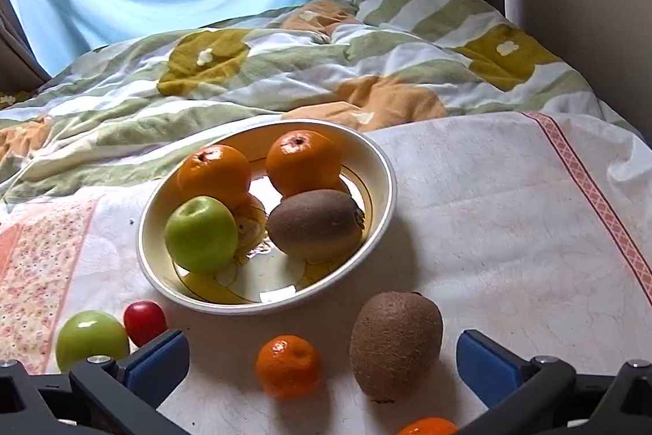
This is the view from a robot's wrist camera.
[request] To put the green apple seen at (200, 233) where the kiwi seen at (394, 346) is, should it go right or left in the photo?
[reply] right
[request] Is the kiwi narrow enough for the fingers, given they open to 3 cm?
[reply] no
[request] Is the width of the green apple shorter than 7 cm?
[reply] yes
